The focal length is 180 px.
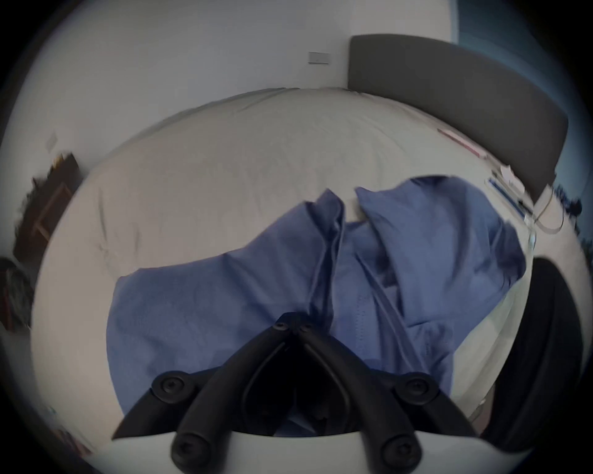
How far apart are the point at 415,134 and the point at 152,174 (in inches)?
25.39

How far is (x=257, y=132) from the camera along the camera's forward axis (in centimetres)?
30.7

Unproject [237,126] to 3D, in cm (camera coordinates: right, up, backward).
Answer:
(-13.7, 25.8, -34.1)

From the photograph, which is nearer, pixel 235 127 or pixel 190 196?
pixel 190 196

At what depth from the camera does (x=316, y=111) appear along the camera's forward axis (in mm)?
411

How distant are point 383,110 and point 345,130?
0.406 m

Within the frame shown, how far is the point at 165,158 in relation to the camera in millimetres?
280

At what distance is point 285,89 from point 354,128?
74.9 cm

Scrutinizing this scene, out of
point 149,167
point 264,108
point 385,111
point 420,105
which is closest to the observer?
point 149,167

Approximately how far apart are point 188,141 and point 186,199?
239 mm

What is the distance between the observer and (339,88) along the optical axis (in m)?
0.863

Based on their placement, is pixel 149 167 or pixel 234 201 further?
pixel 149 167

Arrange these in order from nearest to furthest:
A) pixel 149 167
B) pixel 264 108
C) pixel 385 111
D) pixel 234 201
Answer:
1. pixel 234 201
2. pixel 149 167
3. pixel 264 108
4. pixel 385 111

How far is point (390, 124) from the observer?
0.383m

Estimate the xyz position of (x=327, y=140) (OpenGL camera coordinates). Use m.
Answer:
(0.055, 0.174, -0.280)

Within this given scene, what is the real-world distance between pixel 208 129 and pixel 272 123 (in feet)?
0.571

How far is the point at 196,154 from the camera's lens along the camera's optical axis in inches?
10.63

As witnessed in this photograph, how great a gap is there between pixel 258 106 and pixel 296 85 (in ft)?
2.754

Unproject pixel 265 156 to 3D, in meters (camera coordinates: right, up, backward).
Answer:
(-0.047, 0.122, -0.243)

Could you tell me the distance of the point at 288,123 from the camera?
338 millimetres

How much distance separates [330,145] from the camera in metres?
0.267

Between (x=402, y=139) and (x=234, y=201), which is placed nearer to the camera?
(x=234, y=201)

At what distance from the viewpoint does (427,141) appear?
338 mm
